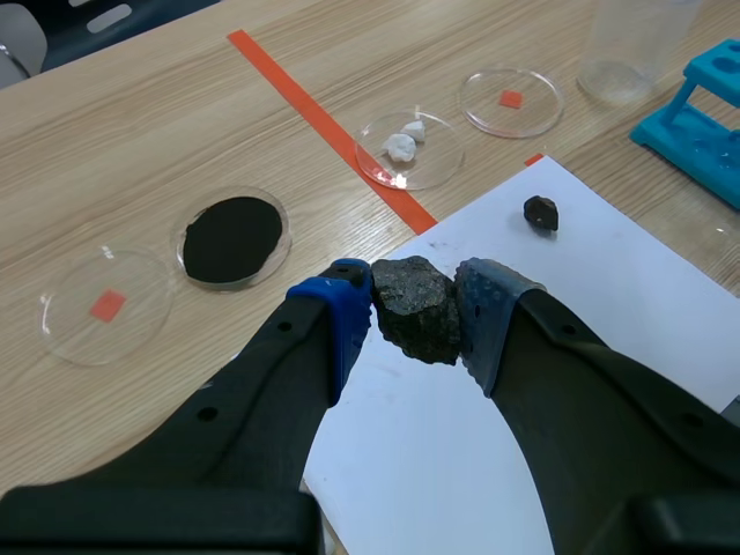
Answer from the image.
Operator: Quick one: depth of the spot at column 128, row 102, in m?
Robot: 0.427 metres
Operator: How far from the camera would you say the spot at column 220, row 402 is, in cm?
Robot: 8.1 centimetres
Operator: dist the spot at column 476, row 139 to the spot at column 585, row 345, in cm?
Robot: 32.7 centimetres
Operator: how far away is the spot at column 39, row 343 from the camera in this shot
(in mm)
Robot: 304 millimetres
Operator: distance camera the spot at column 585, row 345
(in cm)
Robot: 9.6 centimetres
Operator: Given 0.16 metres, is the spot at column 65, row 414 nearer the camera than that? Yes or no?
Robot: no
